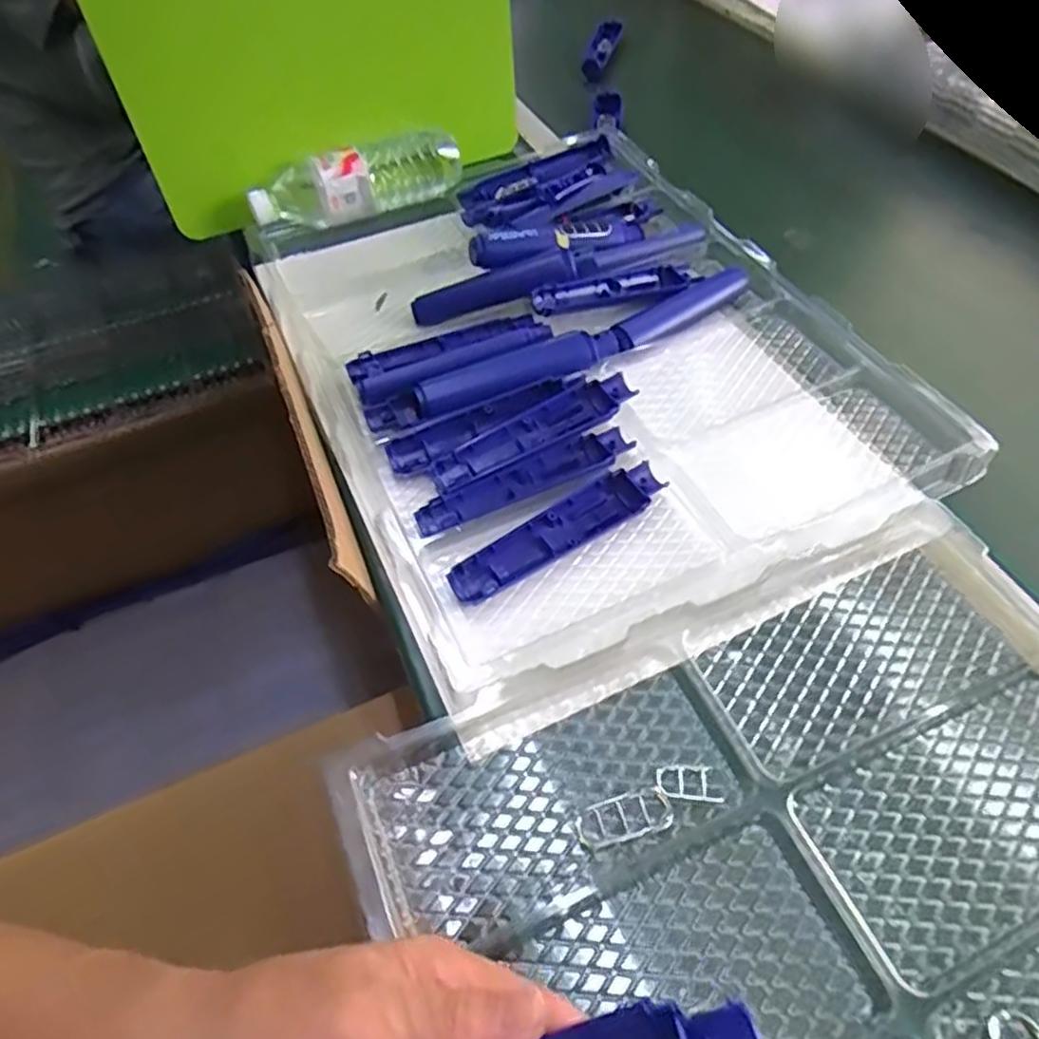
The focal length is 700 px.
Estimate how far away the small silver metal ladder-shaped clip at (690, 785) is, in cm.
38.8
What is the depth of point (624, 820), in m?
0.374
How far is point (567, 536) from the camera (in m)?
0.478
